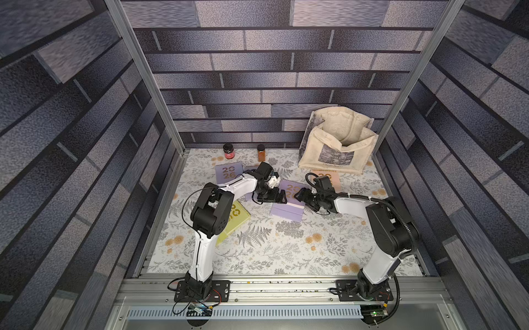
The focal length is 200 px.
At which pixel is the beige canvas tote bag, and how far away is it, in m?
(342, 139), 1.122 m
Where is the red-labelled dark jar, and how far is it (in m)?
(229, 151), 1.130 m
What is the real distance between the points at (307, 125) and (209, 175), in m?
0.60
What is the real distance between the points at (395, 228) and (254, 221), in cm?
59.4
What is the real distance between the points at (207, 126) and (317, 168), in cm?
67.3
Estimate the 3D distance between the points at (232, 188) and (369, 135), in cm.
69.1
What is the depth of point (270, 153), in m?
1.22
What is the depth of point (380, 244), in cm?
52.2
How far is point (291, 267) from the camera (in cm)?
81.4
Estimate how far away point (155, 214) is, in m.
1.01
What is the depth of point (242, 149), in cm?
124.6
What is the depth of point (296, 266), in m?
0.82
